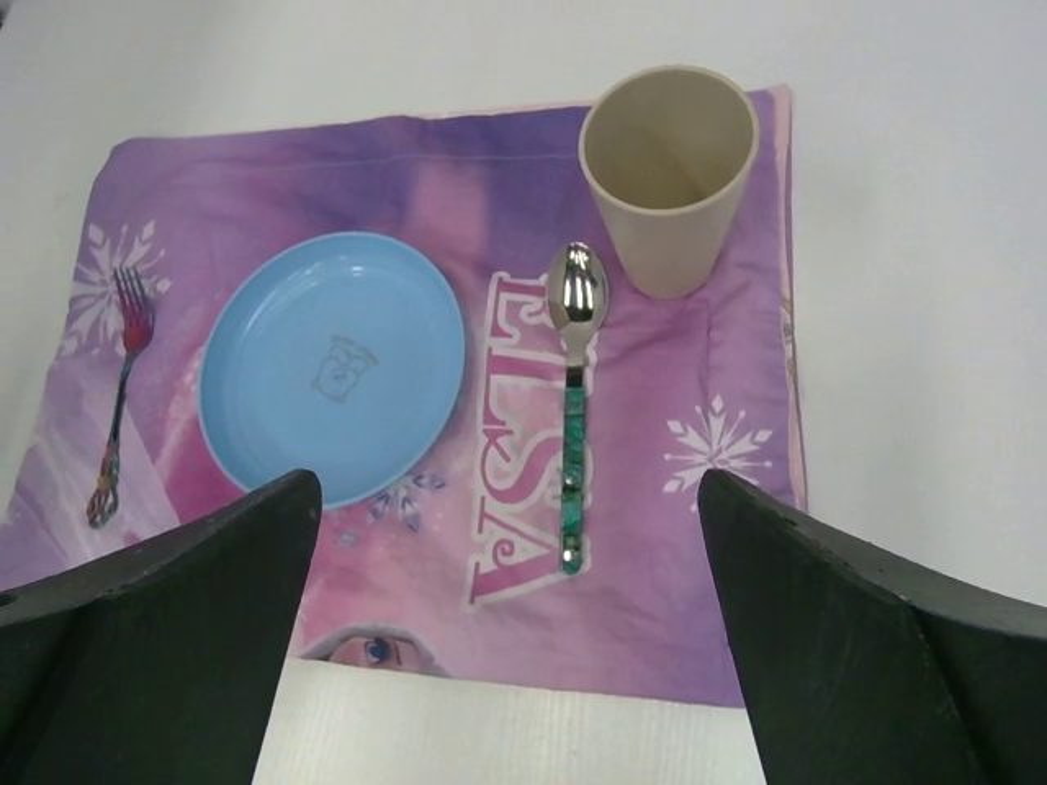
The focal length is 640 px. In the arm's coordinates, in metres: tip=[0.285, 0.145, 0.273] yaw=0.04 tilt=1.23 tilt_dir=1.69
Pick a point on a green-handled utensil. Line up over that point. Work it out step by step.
Green-handled utensil: pixel (576, 287)
Going straight down, the gripper lands at: (607, 574)
Error right in the image ≈ -0.009 m
Error up in the image ≈ 0.180 m
Image right, in the arm's axes = (cos(yaw), sin(yaw)) = (cos(0.04), sin(0.04)) = (0.999, 0.040)
Image up, in the arm's axes = (-sin(yaw), cos(yaw)) = (-0.040, 0.999)
Move = error right × image right + error up × image up = -0.009 × (0.999, 0.040) + 0.180 × (-0.040, 0.999) = (-0.016, 0.179) m
Target = tip + move = (0.285, 0.145) + (-0.016, 0.179) = (0.269, 0.324) m
Distance to move = √((-0.016)² + 0.179²) = 0.180 m
Lined up to begin with (within 0.02 m)? 0.180 ≥ 0.02, so no
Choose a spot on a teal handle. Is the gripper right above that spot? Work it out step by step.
Teal handle: pixel (573, 489)
Going straight down, the gripper lands at: (607, 574)
Error right in the image ≈ -0.018 m
Error up in the image ≈ 0.051 m
Image right, in the arm's axes = (cos(yaw), sin(yaw)) = (cos(0.04), sin(0.04)) = (0.999, 0.040)
Image up, in the arm's axes = (-sin(yaw), cos(yaw)) = (-0.040, 0.999)
Move = error right × image right + error up × image up = -0.018 × (0.999, 0.040) + 0.051 × (-0.040, 0.999) = (-0.020, 0.050) m
Target = tip + move = (0.285, 0.145) + (-0.020, 0.050) = (0.265, 0.195) m
Distance to move = √((-0.020)² + 0.050²) = 0.054 m
Lined up (within 0.02 m)? 0.054 ≥ 0.02, so no
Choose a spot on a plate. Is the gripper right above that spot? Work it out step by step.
Plate: pixel (336, 350)
Going straight down, the gripper lands at: (607, 574)
Error right in the image ≈ -0.186 m
Error up in the image ≈ 0.158 m
Image right, in the arm's axes = (cos(yaw), sin(yaw)) = (cos(0.04), sin(0.04)) = (0.999, 0.040)
Image up, in the arm's axes = (-sin(yaw), cos(yaw)) = (-0.040, 0.999)
Move = error right × image right + error up × image up = -0.186 × (0.999, 0.040) + 0.158 × (-0.040, 0.999) = (-0.192, 0.150) m
Target = tip + move = (0.285, 0.145) + (-0.192, 0.150) = (0.093, 0.295) m
Distance to move = √((-0.192)² + 0.150²) = 0.244 m
Lined up (within 0.02 m)? 0.244 ≥ 0.02, so no
